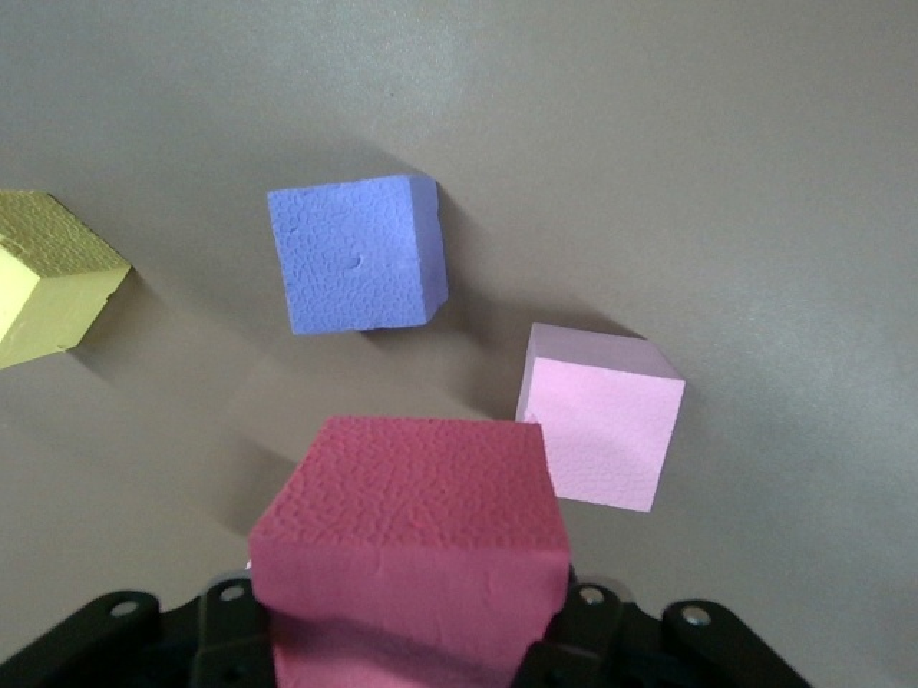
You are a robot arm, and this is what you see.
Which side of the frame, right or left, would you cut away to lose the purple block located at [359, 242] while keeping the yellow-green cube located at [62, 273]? right
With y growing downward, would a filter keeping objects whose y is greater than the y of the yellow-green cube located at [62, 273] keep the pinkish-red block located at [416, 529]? yes
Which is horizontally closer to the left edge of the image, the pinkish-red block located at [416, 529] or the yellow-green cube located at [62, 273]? the yellow-green cube
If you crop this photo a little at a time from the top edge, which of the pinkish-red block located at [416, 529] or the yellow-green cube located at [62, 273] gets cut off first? the yellow-green cube
